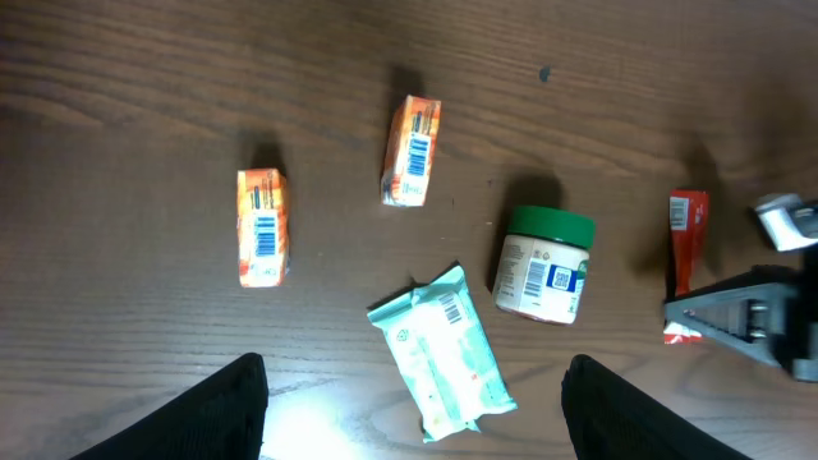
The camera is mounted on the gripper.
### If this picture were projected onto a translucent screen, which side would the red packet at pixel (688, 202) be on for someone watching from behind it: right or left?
left

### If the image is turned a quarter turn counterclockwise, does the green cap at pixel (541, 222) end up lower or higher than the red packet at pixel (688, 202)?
lower

